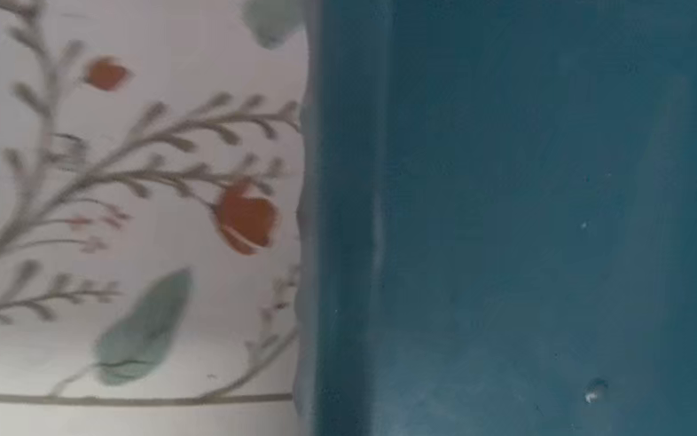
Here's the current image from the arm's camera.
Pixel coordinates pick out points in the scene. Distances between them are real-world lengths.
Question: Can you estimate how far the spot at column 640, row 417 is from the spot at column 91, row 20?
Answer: The distance from the spot at column 91, row 20 to the spot at column 640, row 417 is 6.2 inches.

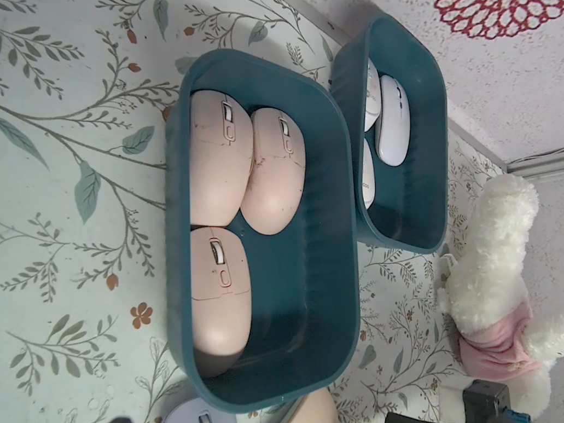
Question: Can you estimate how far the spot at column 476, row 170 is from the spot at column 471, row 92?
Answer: The distance from the spot at column 471, row 92 to the spot at column 476, row 170 is 5.3 inches.

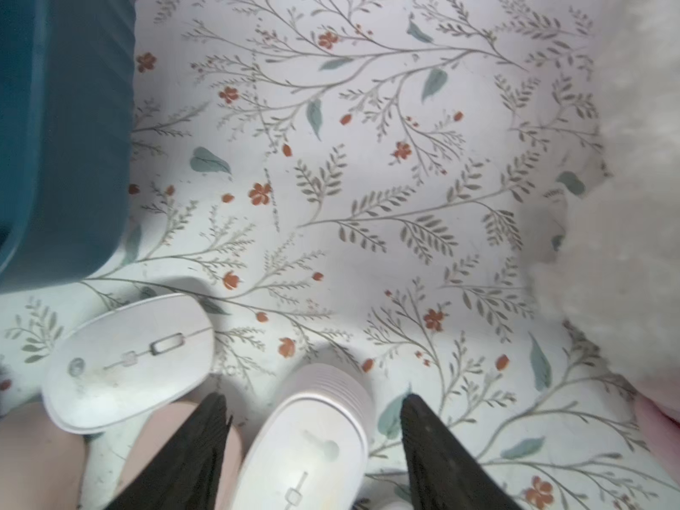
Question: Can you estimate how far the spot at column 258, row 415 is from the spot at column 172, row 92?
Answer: The distance from the spot at column 172, row 92 to the spot at column 258, row 415 is 9.0 inches.

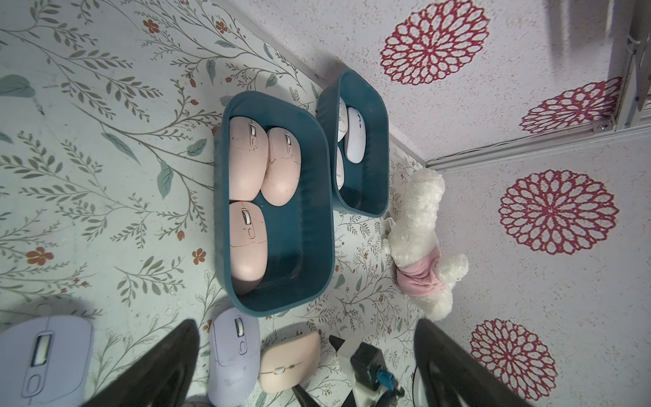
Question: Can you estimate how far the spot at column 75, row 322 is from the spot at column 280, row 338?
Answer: The distance from the spot at column 280, row 338 to the spot at column 75, row 322 is 9.0 inches.

